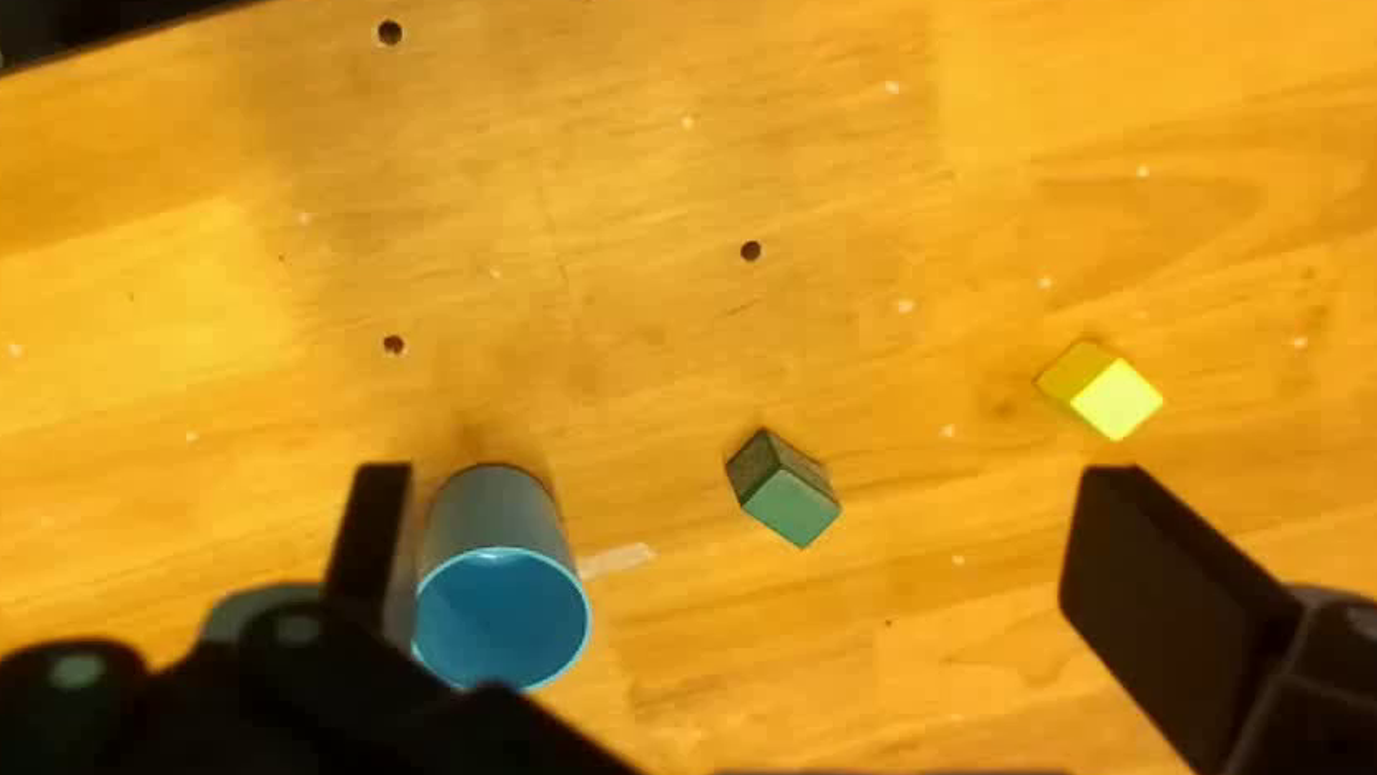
To reach the blue cup, does the dark green cube at pixel (785, 490) need to go left or right, judging by the image?
Options: right | left
left
in this photo, which way does the yellow block at pixel (1099, 388) have to slide to end up at the dark green cube at pixel (785, 490): right or left?
Options: left | right
left
Does the blue cup need to move down or up in the image so that it reaches the yellow block at pixel (1099, 388)?
Options: down | up
up
is a 8 cm opening between the fingers too small for the dark green cube at pixel (785, 490)?
Options: Yes | No
No
